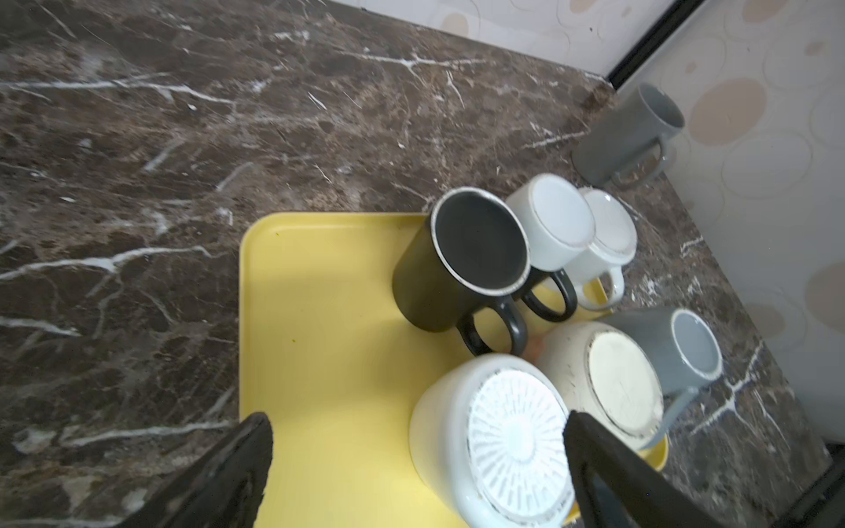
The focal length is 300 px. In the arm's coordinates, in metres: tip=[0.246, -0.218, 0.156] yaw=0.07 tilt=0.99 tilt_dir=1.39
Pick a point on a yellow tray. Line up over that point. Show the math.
Yellow tray: at (339, 365)
Going straight down, the gripper lands at: (345, 432)
Error right in the picture ≈ -0.009 m
Error up in the picture ≈ 0.044 m
Picture right, in the arm's axes = (cos(yaw), sin(yaw)) = (cos(0.07), sin(0.07)) = (0.998, 0.070)
Picture up, in the arm's axes = (-sin(yaw), cos(yaw)) = (-0.070, 0.998)
Move = error right × picture right + error up × picture up = -0.009 × (0.998, 0.070) + 0.044 × (-0.070, 0.998) = (-0.012, 0.043) m
Goal = tip + move = (0.246, -0.218) + (-0.012, 0.043) = (0.234, -0.175) m
Distance to move = √((-0.012)² + 0.043²) = 0.045 m
Lined up before the move (within 0.02 m)? 0.045 ≥ 0.02, so no
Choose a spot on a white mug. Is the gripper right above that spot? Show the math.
White mug: at (488, 419)
Going straight down, the gripper lands at: (345, 432)
Error right in the picture ≈ 0.067 m
Error up in the picture ≈ 0.006 m
Picture right, in the arm's axes = (cos(yaw), sin(yaw)) = (cos(0.07), sin(0.07)) = (0.998, 0.070)
Picture up, in the arm's axes = (-sin(yaw), cos(yaw)) = (-0.070, 0.998)
Move = error right × picture right + error up × picture up = 0.067 × (0.998, 0.070) + 0.006 × (-0.070, 0.998) = (0.066, 0.011) m
Goal = tip + move = (0.246, -0.218) + (0.066, 0.011) = (0.312, -0.207) m
Distance to move = √(0.066² + 0.011²) = 0.067 m
Lined up (within 0.02 m)? 0.067 ≥ 0.02, so no
